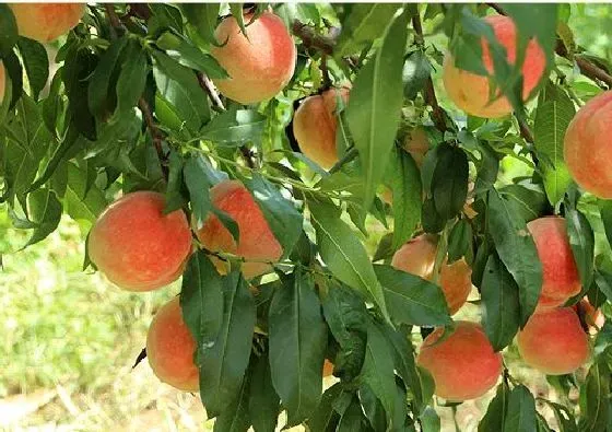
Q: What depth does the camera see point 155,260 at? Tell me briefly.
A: Looks like 1.29 m.
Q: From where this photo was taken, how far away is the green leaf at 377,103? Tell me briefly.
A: It's 0.92 m away.
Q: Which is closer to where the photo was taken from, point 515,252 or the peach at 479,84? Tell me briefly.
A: The peach at 479,84 is in front.
